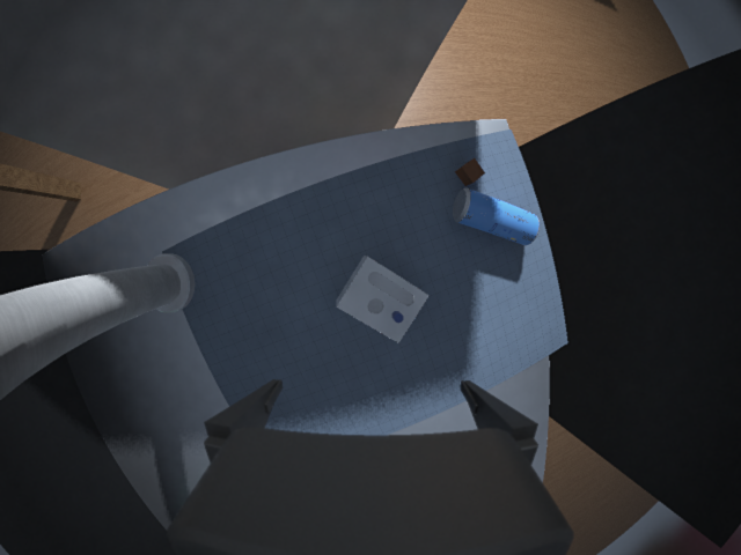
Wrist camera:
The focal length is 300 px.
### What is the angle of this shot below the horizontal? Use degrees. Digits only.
81

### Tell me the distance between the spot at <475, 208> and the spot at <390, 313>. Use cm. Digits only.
18

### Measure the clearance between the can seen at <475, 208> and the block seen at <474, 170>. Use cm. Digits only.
1

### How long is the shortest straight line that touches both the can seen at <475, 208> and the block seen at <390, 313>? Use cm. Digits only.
11

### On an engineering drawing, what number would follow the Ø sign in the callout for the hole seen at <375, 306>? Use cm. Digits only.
2

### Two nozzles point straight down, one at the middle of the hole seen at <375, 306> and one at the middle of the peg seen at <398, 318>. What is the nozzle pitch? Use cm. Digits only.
3

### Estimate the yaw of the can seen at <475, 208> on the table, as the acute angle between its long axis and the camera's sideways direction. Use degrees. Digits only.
14

